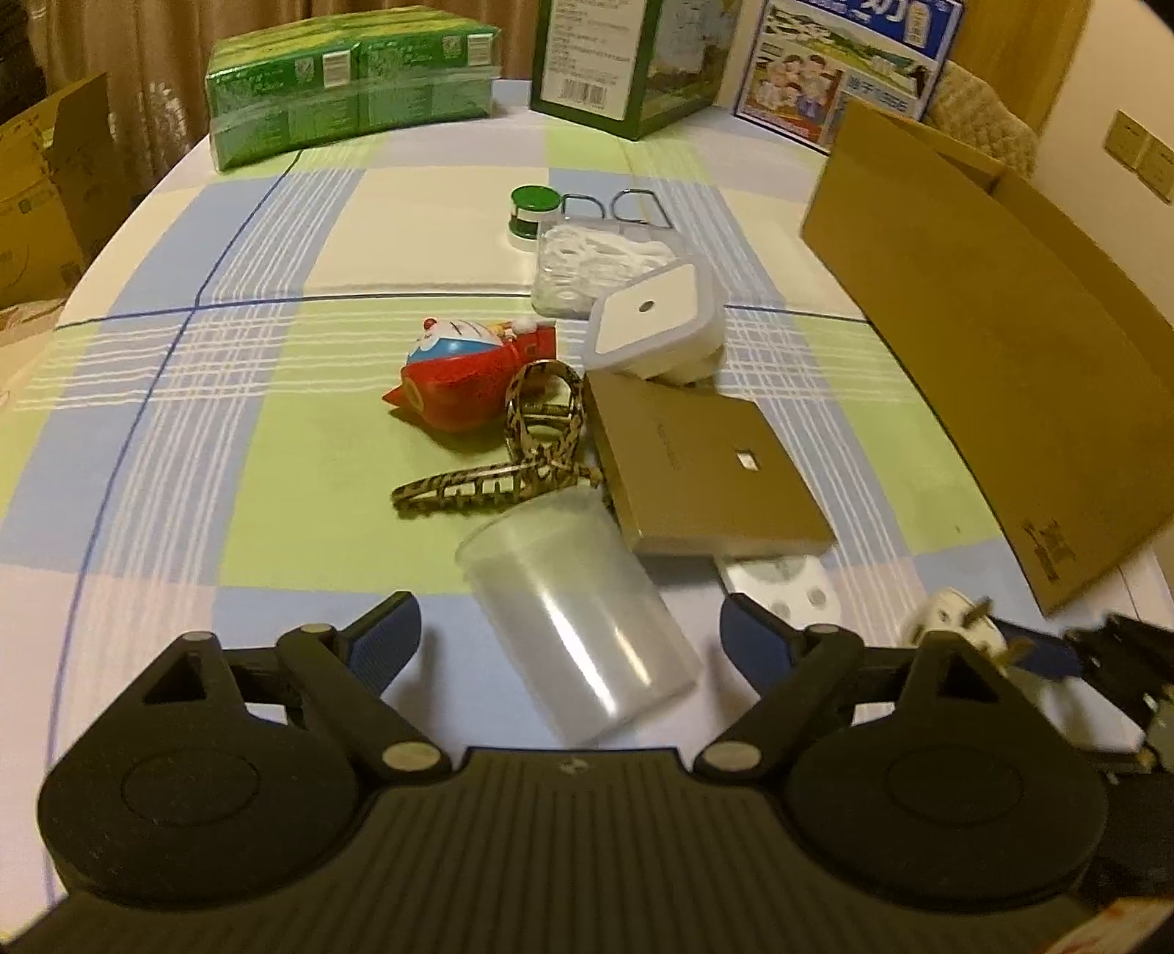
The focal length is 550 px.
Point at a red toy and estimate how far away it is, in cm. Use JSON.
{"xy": [454, 379], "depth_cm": 19.2}
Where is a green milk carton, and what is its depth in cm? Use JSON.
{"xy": [625, 67], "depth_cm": 39.9}
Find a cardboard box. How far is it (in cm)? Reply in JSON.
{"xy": [1029, 372], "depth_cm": 20.5}
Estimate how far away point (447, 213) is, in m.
0.332
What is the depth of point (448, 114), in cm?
42.4
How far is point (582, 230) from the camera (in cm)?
29.1
